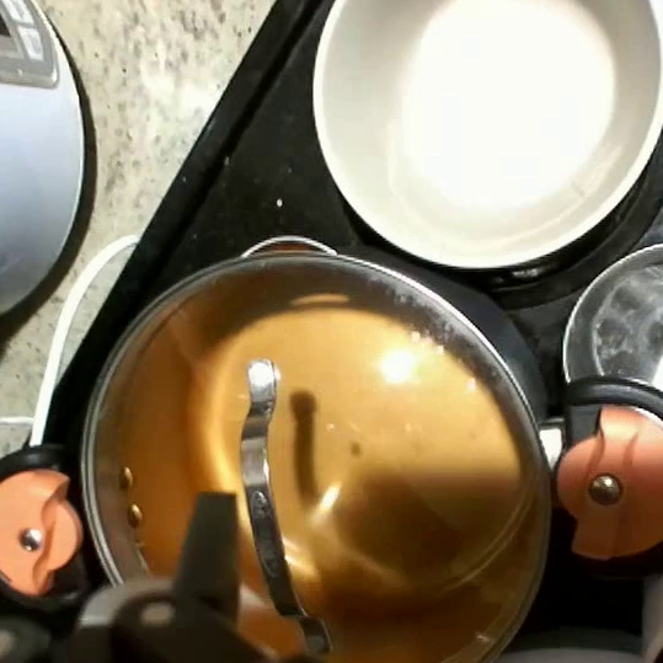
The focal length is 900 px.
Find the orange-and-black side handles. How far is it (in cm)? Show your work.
Location: (629, 477)
Edges: (620, 575), (651, 388)
Size in the image = sqrt((651 - 620)^2 + (575 - 388)^2) = 190 px
Actual size ≈ 7.8 cm
Distance from the camera = focal length * actual size / size in the image = 900 * 7.8 / 190 = 36.9 cm
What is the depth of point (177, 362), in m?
0.505
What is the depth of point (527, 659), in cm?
42.7
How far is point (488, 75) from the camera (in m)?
0.462
